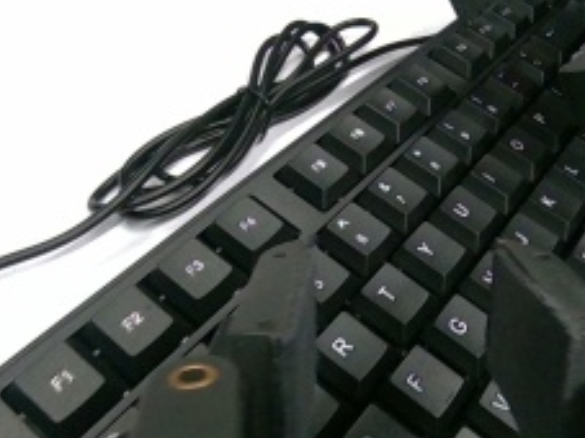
<question>Work out whether the spot at pixel (377, 416) or the spot at pixel (532, 106) is the more distant one.
1: the spot at pixel (532, 106) 2: the spot at pixel (377, 416)</question>
<answer>1</answer>
<question>How much depth separates the spot at pixel (140, 284) from the spot at pixel (148, 142)?
1: 20in 2: 4in 3: 2in 4: 9in</question>
<answer>3</answer>
<question>How much is the distance from the spot at pixel (377, 416) to the spot at pixel (436, 112)?
1: 9in 2: 4in</question>
<answer>2</answer>
<question>how far is the spot at pixel (148, 142) from the spot at pixel (143, 428) in real life
1: 5in 2: 3in</question>
<answer>1</answer>
<question>is the spot at pixel (101, 436) more distant from the lens than the spot at pixel (143, 428)
1: No 2: Yes</question>
<answer>2</answer>
<question>Guess how far the spot at pixel (436, 112) is from the lens.
1: 14in 2: 4in 3: 8in 4: 2in</question>
<answer>3</answer>
